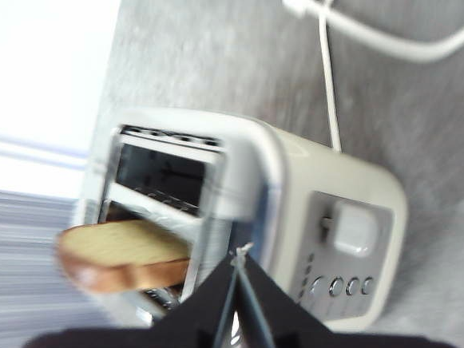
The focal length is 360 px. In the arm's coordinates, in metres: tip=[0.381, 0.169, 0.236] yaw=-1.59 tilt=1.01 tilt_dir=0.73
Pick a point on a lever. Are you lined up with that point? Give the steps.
Lever: pixel (355, 227)
Where the gripper would land, going straight down: (454, 285)
Offset right in the image ≈ -0.002 m
Offset up in the image ≈ 0.025 m
Image right, in the arm's axes = (cos(yaw), sin(yaw)) = (cos(-1.59), sin(-1.59)) = (-0.019, -1.000)
Image up, in the arm's axes = (-sin(yaw), cos(yaw)) = (1.000, -0.019)
Move = offset right × image right + offset up × image up = -0.002 × (-0.019, -1.000) + 0.025 × (1.000, -0.019) = (0.025, 0.002) m
Goal = tip + move = (0.381, 0.169) + (0.025, 0.002) = (0.406, 0.171) m
Distance to move = √(0.025² + 0.002²) = 0.025 m
Lined up (within 0.02 m)? 0.025 ≥ 0.02, so no
